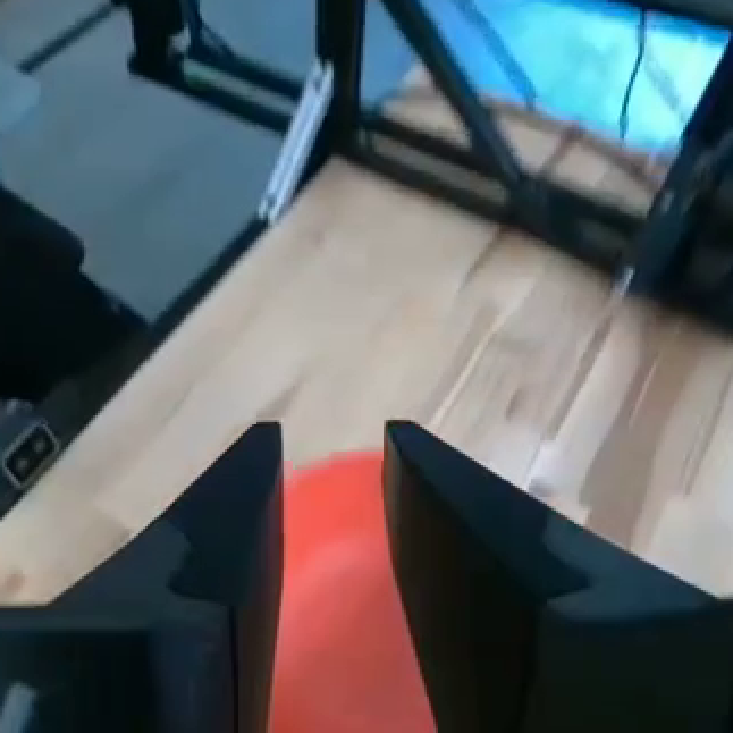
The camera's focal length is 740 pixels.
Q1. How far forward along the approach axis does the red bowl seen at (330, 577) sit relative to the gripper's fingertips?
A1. 18.5 cm

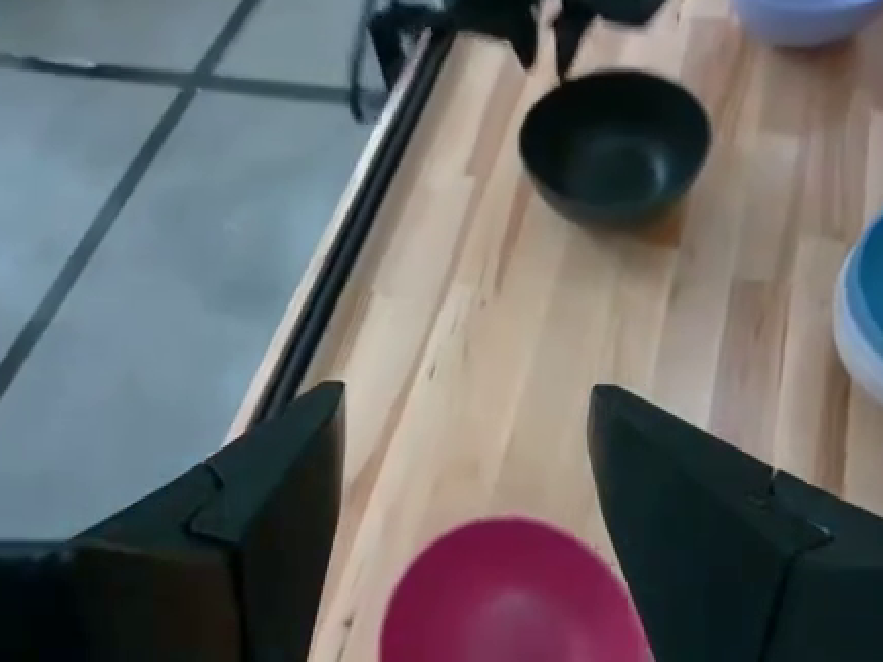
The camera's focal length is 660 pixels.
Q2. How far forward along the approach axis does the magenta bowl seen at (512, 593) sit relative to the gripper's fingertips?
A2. 23.1 cm

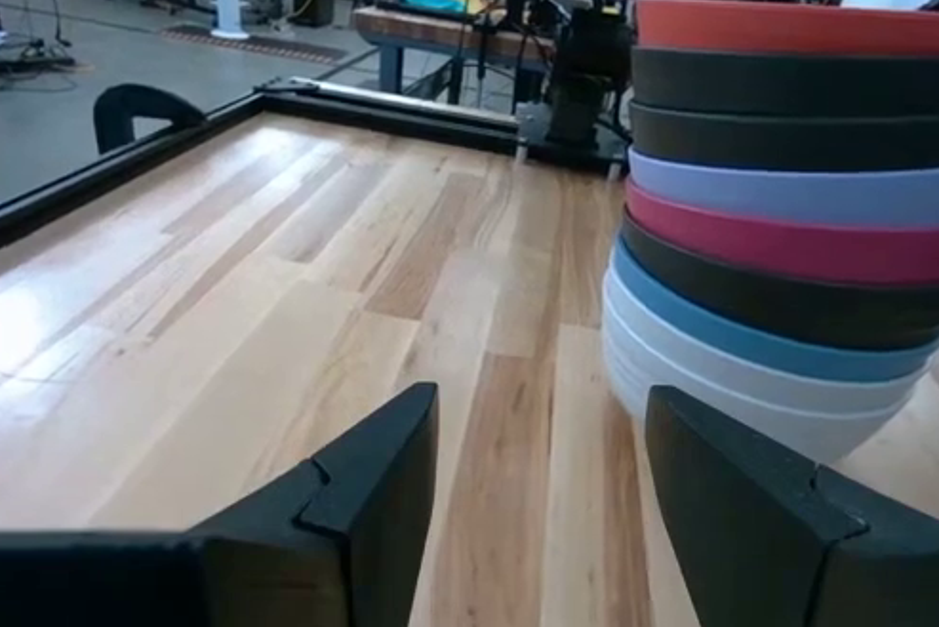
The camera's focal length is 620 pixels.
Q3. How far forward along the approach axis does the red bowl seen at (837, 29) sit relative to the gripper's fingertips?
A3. 10.4 cm

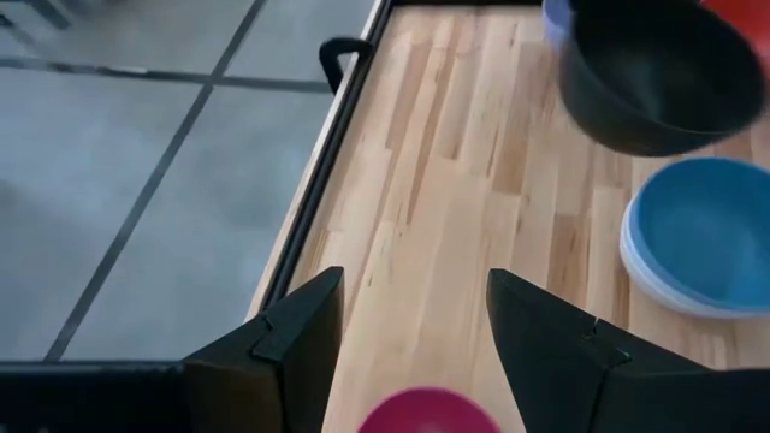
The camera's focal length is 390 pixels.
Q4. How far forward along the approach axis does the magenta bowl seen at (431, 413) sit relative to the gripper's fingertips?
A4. 19.0 cm

